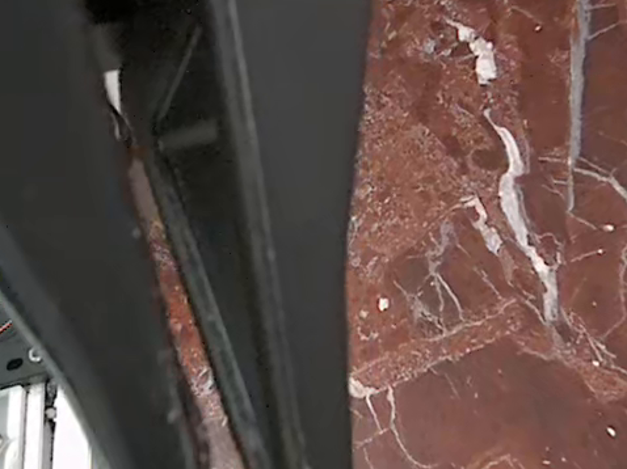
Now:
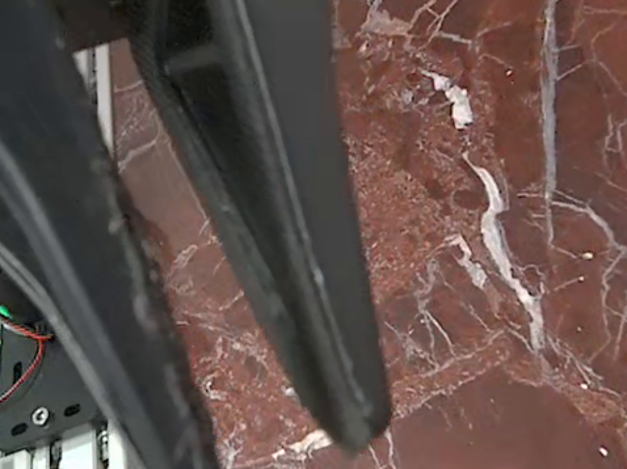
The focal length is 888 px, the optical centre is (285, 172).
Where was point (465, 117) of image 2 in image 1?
[488, 72]
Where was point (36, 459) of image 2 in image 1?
[30, 394]
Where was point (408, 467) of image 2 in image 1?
[410, 430]
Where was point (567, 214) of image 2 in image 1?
[589, 182]
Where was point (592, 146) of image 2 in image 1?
[620, 112]
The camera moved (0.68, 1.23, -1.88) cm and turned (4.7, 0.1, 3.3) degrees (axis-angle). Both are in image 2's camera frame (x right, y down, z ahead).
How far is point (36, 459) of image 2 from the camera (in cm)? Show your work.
In image 1: (30, 394)
Lens distortion: small, but non-square pixels can throw off triangulation
Estimated depth ≈ 51.3 cm
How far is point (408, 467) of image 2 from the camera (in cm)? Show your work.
In image 1: (410, 430)
Lens distortion: small, but non-square pixels can throw off triangulation
Estimated depth ≈ 43.7 cm
